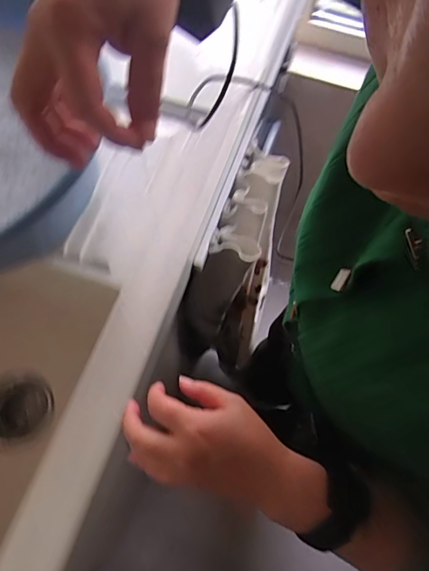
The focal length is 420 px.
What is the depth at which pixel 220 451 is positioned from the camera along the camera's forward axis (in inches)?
12.87

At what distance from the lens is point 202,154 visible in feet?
1.79

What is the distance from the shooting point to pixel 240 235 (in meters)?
0.57

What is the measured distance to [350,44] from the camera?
1026mm

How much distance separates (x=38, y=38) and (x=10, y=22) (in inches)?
16.58

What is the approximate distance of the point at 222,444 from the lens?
0.33 metres

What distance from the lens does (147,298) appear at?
47.6 cm

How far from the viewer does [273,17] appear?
645mm

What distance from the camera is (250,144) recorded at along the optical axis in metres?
0.60

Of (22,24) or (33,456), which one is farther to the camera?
(33,456)

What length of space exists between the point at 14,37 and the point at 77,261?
0.941 feet

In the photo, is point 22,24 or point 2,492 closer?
point 22,24

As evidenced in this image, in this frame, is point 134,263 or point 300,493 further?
point 134,263

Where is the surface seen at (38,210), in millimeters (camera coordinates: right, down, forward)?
(-158, -68, 381)

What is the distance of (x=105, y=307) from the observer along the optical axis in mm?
730

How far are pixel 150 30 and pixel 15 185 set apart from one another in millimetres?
293

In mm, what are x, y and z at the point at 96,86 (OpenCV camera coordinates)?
(-60, -102, 217)

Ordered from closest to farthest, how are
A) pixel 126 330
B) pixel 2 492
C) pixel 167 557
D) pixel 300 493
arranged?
pixel 300 493
pixel 126 330
pixel 2 492
pixel 167 557

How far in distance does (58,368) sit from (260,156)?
0.48 m

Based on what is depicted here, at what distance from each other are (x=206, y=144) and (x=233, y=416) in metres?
0.35

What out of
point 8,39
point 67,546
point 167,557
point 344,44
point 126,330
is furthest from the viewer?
point 167,557

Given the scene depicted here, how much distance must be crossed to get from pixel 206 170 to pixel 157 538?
1.99 meters

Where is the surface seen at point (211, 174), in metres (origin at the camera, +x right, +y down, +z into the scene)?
(-0.004, -0.141, 0.539)
